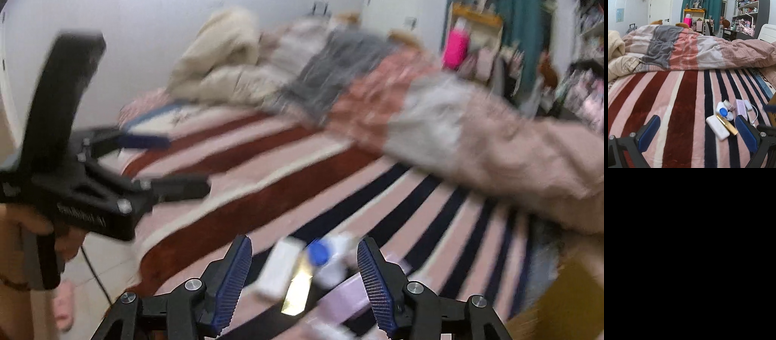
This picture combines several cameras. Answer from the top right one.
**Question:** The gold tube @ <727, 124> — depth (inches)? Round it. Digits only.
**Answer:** 9

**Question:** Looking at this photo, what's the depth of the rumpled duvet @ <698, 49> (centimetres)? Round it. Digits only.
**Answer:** 50

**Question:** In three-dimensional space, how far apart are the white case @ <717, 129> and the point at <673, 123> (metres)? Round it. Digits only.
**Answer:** 0.13

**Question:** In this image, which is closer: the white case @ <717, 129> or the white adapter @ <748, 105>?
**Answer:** white case

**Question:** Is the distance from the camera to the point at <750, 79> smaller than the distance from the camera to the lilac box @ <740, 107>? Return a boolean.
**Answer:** false

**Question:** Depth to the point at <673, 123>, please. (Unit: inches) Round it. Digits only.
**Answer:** 9

